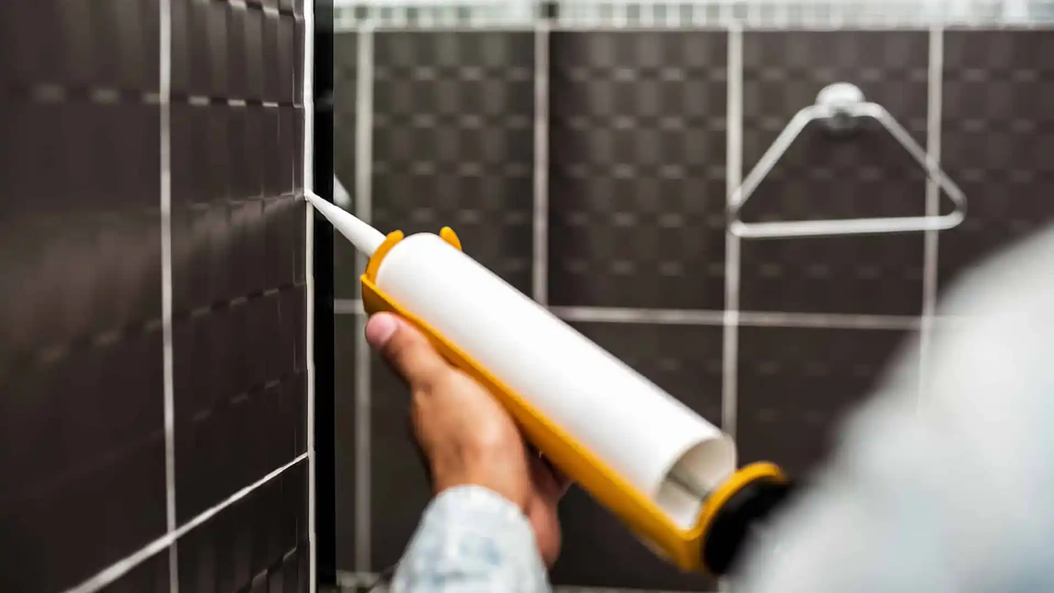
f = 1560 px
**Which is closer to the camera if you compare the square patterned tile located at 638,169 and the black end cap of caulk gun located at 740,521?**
The black end cap of caulk gun

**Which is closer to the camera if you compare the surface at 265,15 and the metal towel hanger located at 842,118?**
The surface at 265,15

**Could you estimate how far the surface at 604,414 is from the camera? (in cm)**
80.9 cm

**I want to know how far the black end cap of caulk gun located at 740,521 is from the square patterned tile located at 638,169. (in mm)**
723 mm

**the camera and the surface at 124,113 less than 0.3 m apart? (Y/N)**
N

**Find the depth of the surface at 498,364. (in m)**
0.835 m

